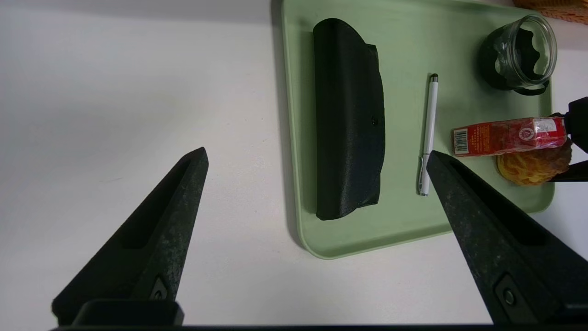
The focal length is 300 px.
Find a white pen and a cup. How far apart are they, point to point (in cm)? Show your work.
White pen: at (433, 85), depth ≈ 33.2 cm
Cup: at (517, 53), depth ≈ 33.6 cm
Gap across the image ≈ 10.6 cm
Depth gap = 33.6 - 33.2 = 0.4 cm
Total distance = sqrt(gap across the image^2 + depth gap^2) = sqrt(10.6^2 + 0.4^2) = 10.6 cm
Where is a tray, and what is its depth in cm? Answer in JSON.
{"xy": [427, 33], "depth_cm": 33.6}
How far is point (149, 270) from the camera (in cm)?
7.0
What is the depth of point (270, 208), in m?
0.28
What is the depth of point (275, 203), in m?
0.28
